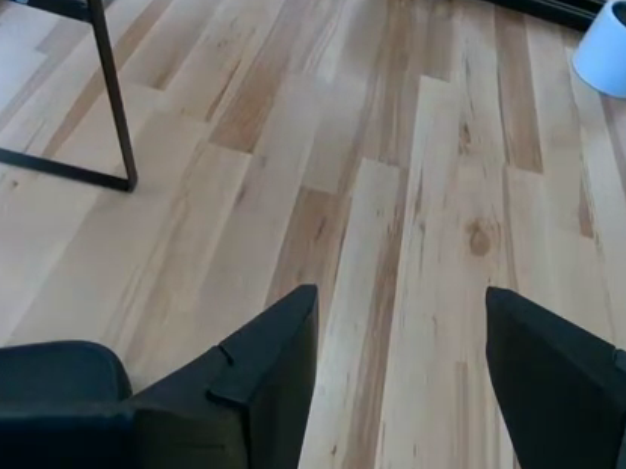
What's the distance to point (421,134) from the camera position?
About 457mm
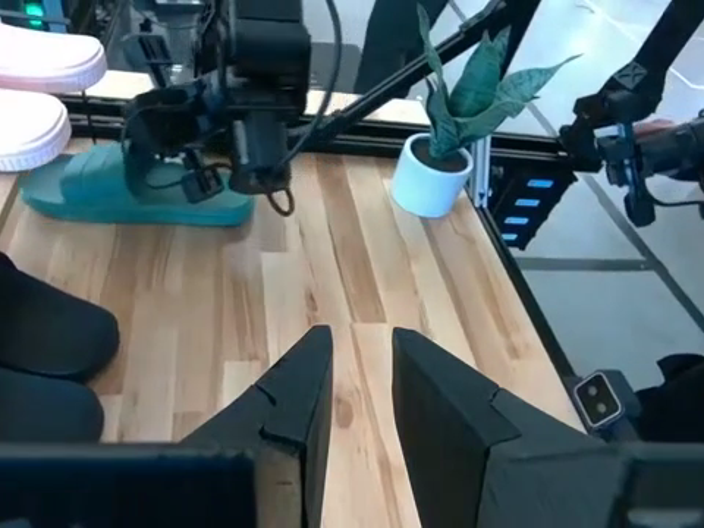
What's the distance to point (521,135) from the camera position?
About 867mm
